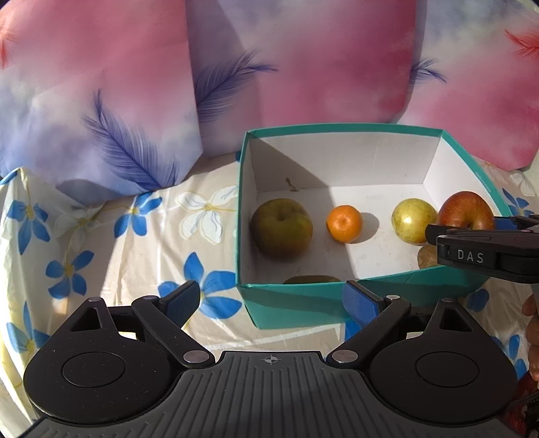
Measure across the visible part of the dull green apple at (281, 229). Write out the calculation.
Real span ≈ 6.7 cm
Endpoints: (271, 199), (291, 258)
Span in the image = √((291 − 271)² + (258 − 199)²) = 62 px
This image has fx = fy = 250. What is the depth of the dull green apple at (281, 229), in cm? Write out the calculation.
Distance = focal length × real span ÷ span in the image = 250 × 6.7 ÷ 62 = 27.0 cm
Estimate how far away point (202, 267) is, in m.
0.300
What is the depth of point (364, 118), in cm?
44.4
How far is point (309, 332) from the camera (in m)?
0.240
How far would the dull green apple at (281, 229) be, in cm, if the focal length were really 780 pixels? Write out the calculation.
Distance = focal length × real span ÷ span in the image = 780 × 6.7 ÷ 62 = 84.3 cm
